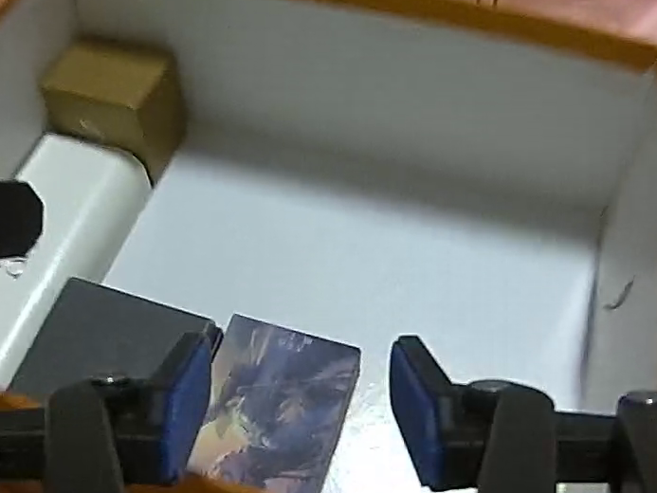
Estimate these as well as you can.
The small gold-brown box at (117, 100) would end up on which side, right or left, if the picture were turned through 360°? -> Left
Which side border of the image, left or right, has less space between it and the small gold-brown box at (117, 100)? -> Left
